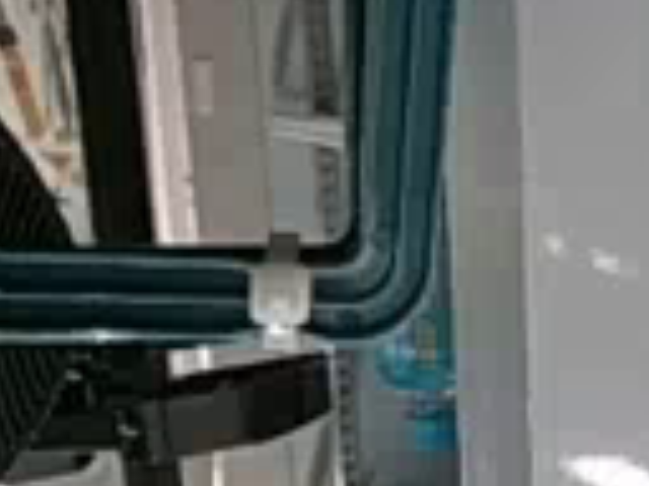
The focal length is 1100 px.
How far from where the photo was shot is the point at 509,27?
0.229m

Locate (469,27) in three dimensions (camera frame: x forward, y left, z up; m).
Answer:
(0.235, -0.031, 0.046)

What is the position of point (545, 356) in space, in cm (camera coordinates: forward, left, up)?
(24.0, -4.9, -2.5)

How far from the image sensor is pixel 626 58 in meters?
0.234

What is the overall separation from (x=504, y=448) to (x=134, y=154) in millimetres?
592

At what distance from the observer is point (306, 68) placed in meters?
0.760

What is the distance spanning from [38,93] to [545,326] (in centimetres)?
65.7

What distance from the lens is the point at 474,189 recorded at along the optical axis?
240 mm

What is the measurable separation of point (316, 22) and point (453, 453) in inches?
12.72

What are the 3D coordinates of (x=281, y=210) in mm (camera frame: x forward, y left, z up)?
(805, 29, 23)

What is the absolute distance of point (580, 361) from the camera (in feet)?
0.792

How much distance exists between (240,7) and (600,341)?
596 mm

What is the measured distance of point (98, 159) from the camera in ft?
2.618

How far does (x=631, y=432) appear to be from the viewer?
0.247 metres

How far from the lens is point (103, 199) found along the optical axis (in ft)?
2.628

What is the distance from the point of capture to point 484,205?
0.239 m
